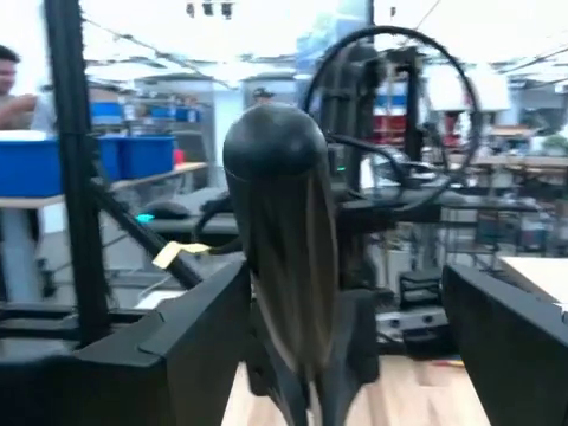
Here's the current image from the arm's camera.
Query: Which is further into the scene, pixel (369, 86) or the handle @ (279, 202)?
Result: Pixel (369, 86)
Query: Depth reading at pixel (98, 314), in cm? No need to be exact.
Result: About 57 centimetres
Query: Estimate depth: pixel (525, 129). Measure in cm. No need to be exact.
Result: About 241 centimetres
Query: Distance from camera: which is greater, pixel (251, 213) or pixel (508, 303)?
Result: Pixel (251, 213)
Query: Depth to pixel (192, 399), please. Measure in cm. No need to be exact.
Result: About 7 centimetres
Query: Estimate, in the real 3D scene, the distance from pixel (533, 381) to the handle @ (279, 202). Measure in cm. No need to be exact.
Result: About 8 centimetres
Query: Say the depth of pixel (533, 381). Measure in cm. No need to be exact.
Result: About 7 centimetres
